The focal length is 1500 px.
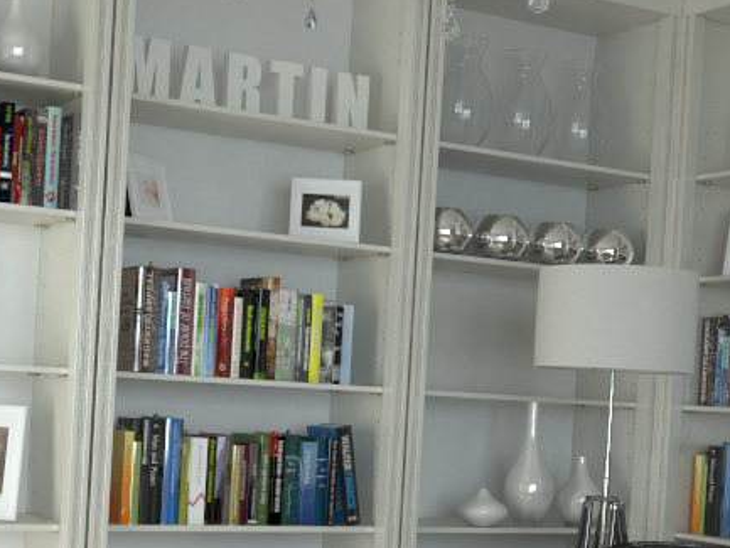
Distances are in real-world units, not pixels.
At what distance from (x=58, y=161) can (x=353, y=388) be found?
1.07 metres

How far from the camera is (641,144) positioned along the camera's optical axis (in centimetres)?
501

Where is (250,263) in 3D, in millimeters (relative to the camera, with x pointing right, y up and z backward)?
(-346, 29, -4510)

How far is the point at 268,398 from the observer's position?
14.8 feet

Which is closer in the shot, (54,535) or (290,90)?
(54,535)

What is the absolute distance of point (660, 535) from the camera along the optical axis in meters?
4.78

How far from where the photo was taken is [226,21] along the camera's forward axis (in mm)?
4506

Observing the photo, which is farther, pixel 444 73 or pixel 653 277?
pixel 444 73

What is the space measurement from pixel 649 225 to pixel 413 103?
982mm

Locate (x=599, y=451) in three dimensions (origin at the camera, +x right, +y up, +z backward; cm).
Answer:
(78, -59, -502)

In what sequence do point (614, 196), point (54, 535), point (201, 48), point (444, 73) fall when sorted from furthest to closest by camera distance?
1. point (614, 196)
2. point (444, 73)
3. point (201, 48)
4. point (54, 535)

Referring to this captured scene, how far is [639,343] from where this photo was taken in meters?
3.91

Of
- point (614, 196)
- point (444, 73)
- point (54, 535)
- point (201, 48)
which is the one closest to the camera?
point (54, 535)

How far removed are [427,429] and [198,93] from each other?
4.45ft

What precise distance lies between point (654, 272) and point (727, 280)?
88 centimetres

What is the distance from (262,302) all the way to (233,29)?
2.87 feet

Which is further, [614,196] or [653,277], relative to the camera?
[614,196]

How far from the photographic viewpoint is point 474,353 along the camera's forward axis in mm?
4937

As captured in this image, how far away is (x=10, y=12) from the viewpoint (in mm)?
3911

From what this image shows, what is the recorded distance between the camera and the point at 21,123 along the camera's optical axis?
3816mm

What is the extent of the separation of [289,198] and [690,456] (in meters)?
1.55

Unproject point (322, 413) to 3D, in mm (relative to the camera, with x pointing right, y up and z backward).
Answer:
(-131, -434, -4623)

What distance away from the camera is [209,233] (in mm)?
4110
